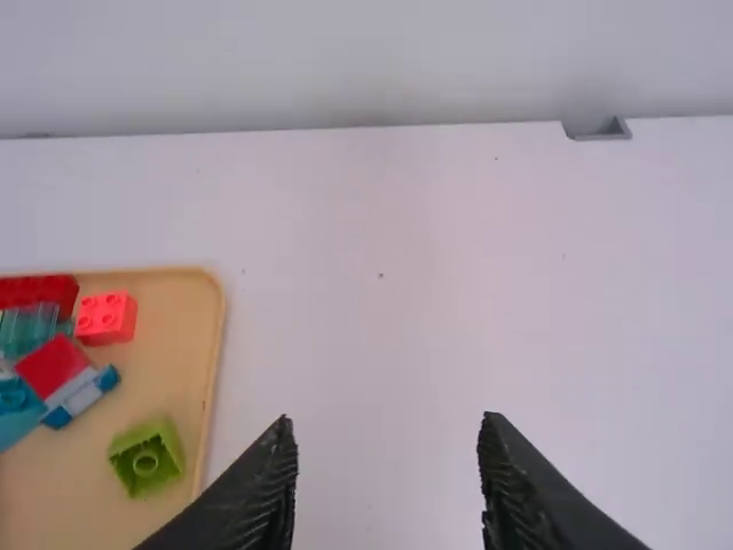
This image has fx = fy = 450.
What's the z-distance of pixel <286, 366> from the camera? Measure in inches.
Around 12.4 inches
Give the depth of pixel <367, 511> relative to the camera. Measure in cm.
Around 26.5 centimeters
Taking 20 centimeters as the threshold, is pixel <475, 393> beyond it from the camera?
Yes
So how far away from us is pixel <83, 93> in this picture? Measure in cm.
Around 44.2 centimeters
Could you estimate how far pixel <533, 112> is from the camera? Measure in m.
Around 0.481 meters
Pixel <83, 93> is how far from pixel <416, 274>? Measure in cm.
Around 38.2 centimeters
